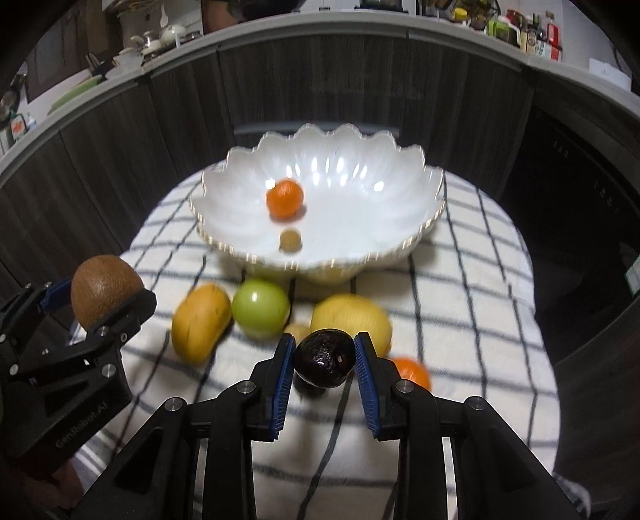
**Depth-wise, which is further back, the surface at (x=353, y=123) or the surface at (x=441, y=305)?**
The surface at (x=353, y=123).

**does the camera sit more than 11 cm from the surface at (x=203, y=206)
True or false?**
True.

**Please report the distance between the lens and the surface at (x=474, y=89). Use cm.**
46.4 cm.

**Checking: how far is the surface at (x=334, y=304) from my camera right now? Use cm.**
17.6 cm.

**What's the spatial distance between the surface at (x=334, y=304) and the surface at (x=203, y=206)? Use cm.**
18.7 cm.

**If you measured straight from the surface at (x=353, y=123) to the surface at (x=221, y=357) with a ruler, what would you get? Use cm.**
76.0 cm.

